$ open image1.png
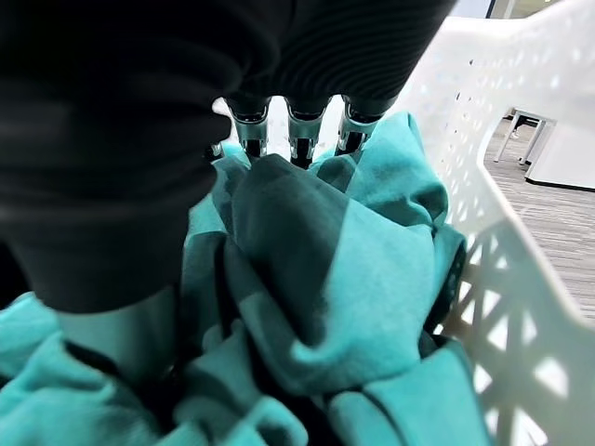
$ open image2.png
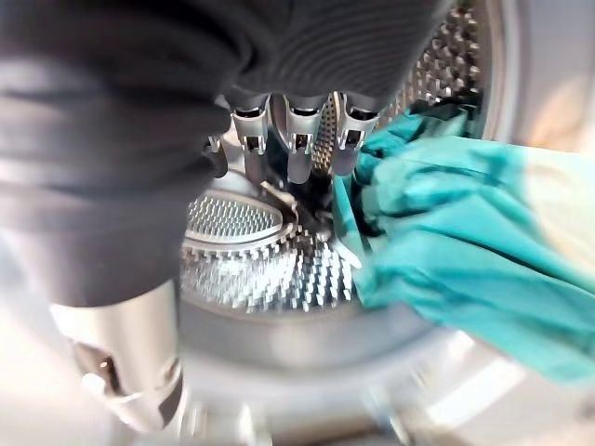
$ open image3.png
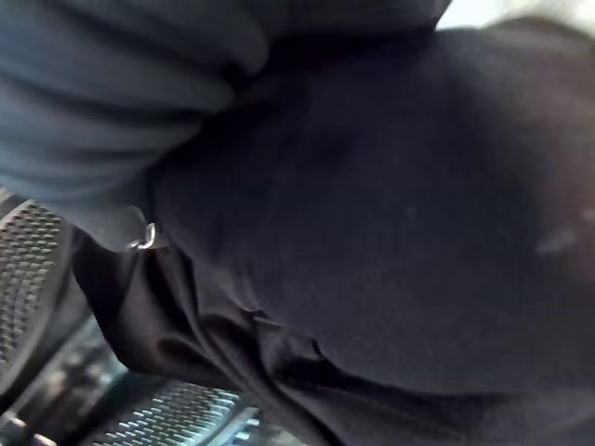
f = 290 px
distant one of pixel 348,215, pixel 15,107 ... Pixel 348,215
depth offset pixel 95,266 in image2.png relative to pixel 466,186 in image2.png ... -6.9 in
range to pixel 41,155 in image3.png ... 2.8 in
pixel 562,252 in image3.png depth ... 3.0 in
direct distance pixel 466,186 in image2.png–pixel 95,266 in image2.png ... 10.3 in
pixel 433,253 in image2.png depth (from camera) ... 8.9 in
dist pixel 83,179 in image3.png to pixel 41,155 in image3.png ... 0.4 in
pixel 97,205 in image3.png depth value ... 3.5 in
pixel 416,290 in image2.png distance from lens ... 8.9 in
